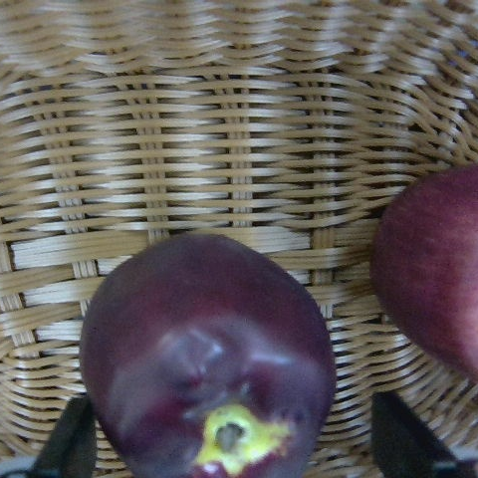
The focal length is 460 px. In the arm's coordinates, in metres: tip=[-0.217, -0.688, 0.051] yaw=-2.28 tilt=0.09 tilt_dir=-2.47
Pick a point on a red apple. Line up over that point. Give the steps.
Red apple: at (453, 270)
Spot straight below the gripper: (216, 362)
Offset right in the image ≈ 0.065 m
Offset up in the image ≈ 0.049 m
Image right, in the arm's axes = (cos(yaw), sin(yaw)) = (cos(-2.28), sin(-2.28)) = (-0.651, -0.759)
Image up, in the arm's axes = (-sin(yaw), cos(yaw)) = (0.759, -0.651)
Move = offset right × image right + offset up × image up = 0.065 × (-0.651, -0.759) + 0.049 × (0.759, -0.651) = (-0.005, -0.081) m
New position = tip + move = (-0.217, -0.688) + (-0.005, -0.081) = (-0.222, -0.769) m
Length of the move = √((-0.005)² + (-0.081)²) = 0.081 m
Already lined up (within 0.02 m)? 0.081 ≥ 0.02, so no
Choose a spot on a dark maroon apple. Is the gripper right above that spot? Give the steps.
Dark maroon apple: at (210, 350)
Spot straight below the gripper: (216, 362)
Offset right in the image ≈ -0.012 m
Offset up in the image ≈ 0.037 m
Image right, in the arm's axes = (cos(yaw), sin(yaw)) = (cos(-2.28), sin(-2.28)) = (-0.651, -0.759)
Image up, in the arm's axes = (-sin(yaw), cos(yaw)) = (0.759, -0.651)
Move = offset right × image right + offset up × image up = -0.012 × (-0.651, -0.759) + 0.037 × (0.759, -0.651) = (0.036, -0.015) m
New position = tip + move = (-0.217, -0.688) + (0.036, -0.015) = (-0.181, -0.703) m
Length of the move = √(0.036² + (-0.015)²) = 0.039 m
Lined up (within 0.02 m)? 0.039 ≥ 0.02, so no
